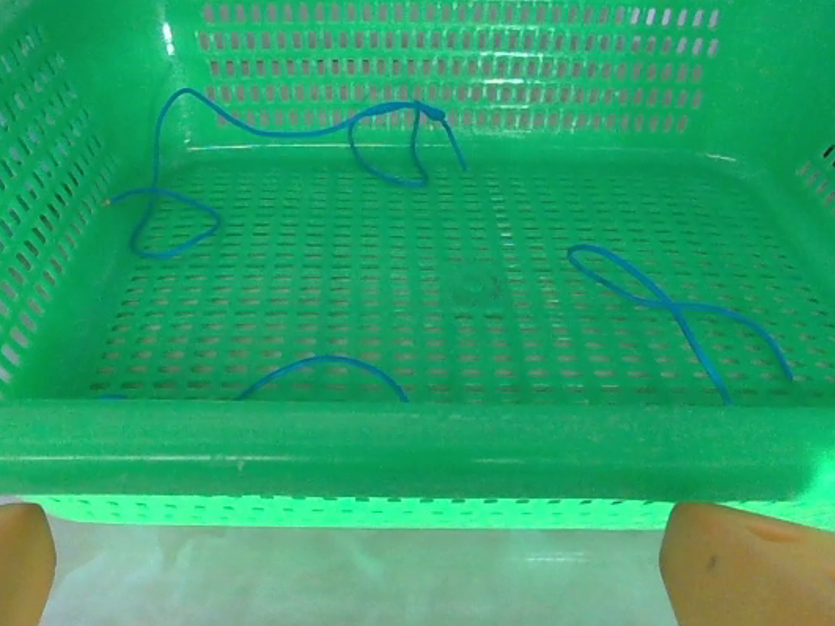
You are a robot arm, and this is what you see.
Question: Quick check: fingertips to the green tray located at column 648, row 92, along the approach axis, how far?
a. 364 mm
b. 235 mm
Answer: b. 235 mm

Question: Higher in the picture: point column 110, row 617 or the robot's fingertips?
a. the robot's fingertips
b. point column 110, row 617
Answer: a. the robot's fingertips

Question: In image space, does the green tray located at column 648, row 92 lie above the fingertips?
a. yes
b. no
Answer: a. yes

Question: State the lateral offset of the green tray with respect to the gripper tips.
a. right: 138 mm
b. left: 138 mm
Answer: a. right: 138 mm

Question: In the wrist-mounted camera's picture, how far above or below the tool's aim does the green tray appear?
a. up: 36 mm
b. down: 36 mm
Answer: a. up: 36 mm

